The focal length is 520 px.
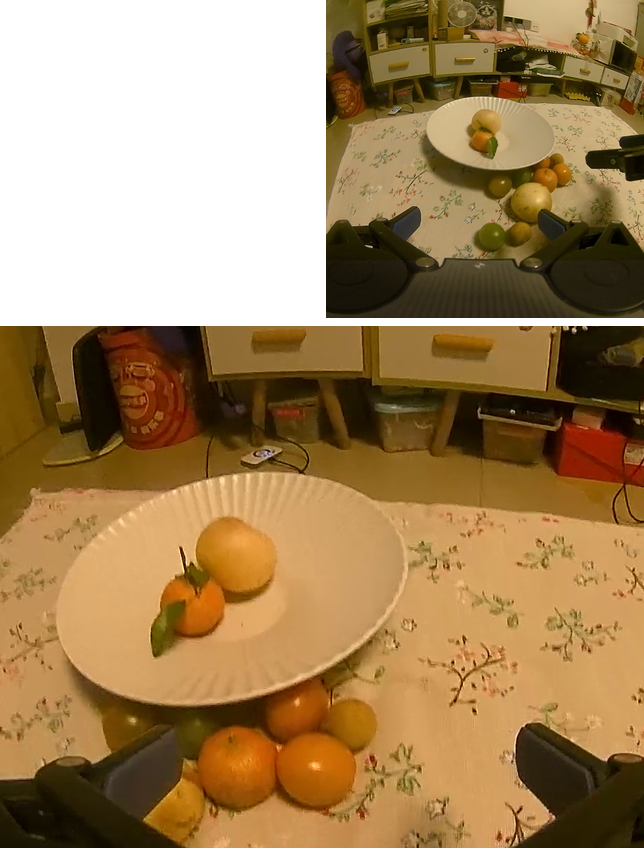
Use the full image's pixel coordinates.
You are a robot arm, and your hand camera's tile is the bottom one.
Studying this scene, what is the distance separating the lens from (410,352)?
1008 mm

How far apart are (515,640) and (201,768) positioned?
0.618 feet

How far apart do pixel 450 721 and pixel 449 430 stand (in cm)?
102.0

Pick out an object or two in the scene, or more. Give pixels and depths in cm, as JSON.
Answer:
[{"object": "white plate", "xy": [353, 582], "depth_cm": 30.6}, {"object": "floral cloth", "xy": [598, 638], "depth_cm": 28.2}, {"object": "glossy orange mandarin", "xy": [192, 606], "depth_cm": 29.2}, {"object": "yellow fruit", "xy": [182, 809], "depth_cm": 20.3}]

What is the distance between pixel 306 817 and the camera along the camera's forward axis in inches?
8.69

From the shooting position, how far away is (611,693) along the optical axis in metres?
0.248

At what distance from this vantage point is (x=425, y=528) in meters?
0.380

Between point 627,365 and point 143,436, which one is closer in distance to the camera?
point 627,365

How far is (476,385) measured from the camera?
101.6 centimetres

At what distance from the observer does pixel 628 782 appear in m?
0.072

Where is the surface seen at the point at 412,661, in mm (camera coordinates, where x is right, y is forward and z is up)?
(50, 282, -41)

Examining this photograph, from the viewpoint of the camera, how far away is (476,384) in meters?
1.016

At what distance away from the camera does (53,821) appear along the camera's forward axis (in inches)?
2.93

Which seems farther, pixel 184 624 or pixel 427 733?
pixel 184 624

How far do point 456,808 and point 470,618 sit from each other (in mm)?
126

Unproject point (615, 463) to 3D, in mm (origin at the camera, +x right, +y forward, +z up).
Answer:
(661, 1020, 288)

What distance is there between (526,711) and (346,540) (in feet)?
0.513

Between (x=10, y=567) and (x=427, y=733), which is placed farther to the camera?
(x=10, y=567)
